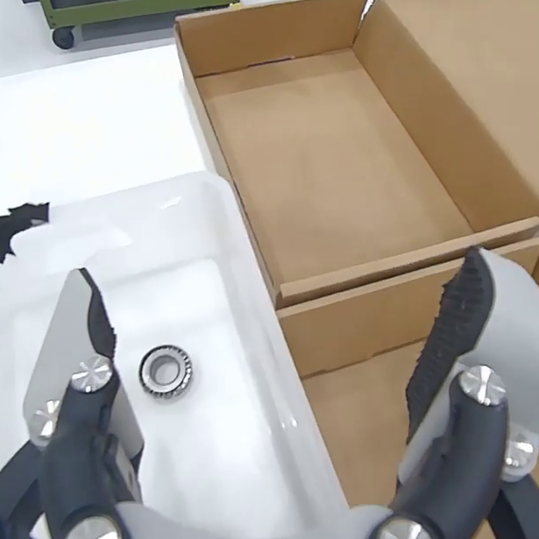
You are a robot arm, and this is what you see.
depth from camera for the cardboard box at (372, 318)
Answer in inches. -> ~11.1 inches
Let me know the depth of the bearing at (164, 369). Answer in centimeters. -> ~30.7 centimeters
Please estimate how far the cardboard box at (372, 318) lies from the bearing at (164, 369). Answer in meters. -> ~0.154 meters
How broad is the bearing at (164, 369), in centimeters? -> ~3.8 centimeters
